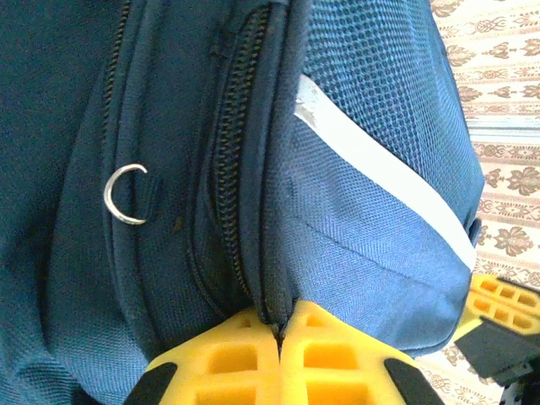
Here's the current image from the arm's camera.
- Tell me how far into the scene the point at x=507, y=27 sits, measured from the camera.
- 0.500 m
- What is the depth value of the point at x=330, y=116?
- 0.084 m
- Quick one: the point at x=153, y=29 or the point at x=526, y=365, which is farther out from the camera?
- the point at x=526, y=365
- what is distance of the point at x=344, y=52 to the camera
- 0.080 m
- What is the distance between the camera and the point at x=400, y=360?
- 0.062 m
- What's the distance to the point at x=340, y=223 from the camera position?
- 0.098 m
